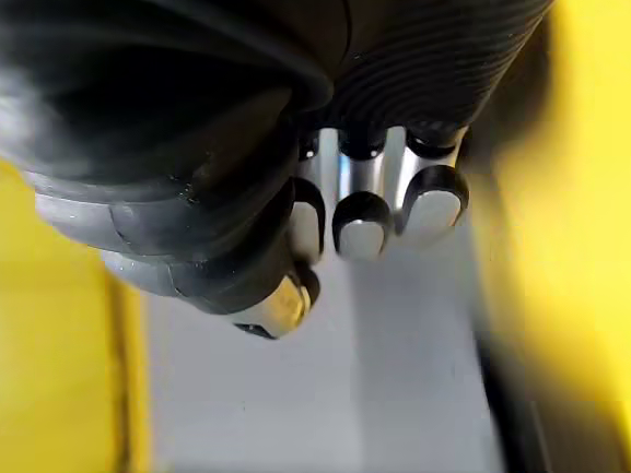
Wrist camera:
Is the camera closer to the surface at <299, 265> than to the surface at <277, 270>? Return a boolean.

False

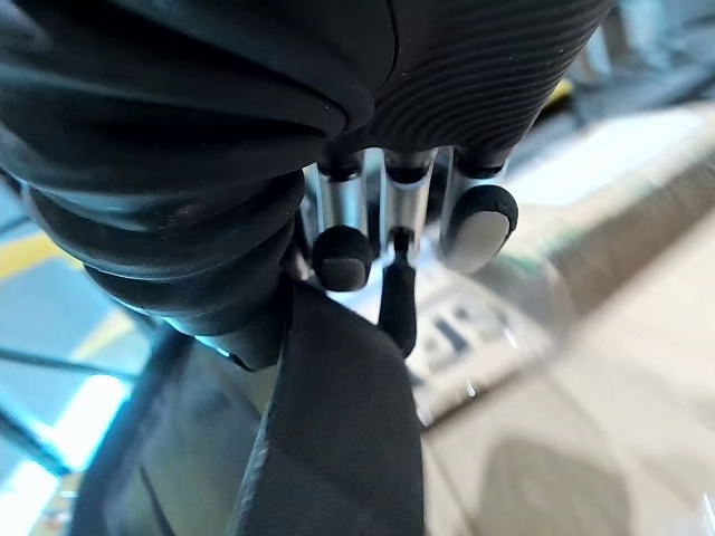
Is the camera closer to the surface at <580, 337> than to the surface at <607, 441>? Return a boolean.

False

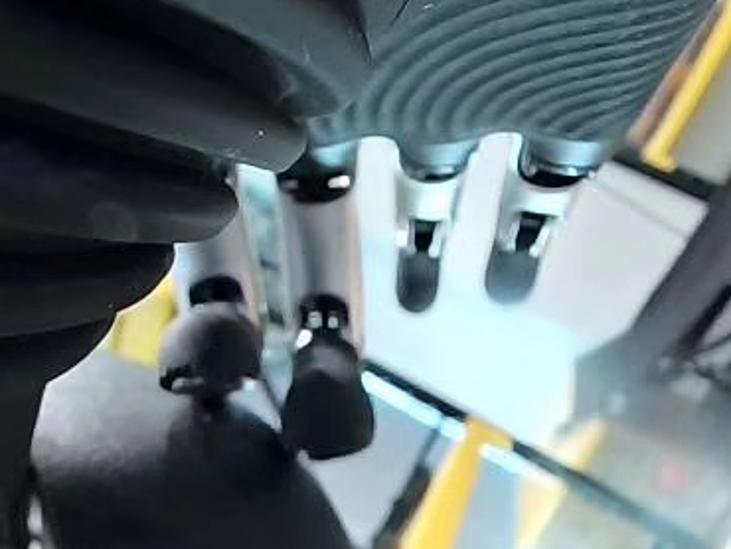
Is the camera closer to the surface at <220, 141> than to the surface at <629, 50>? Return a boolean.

True

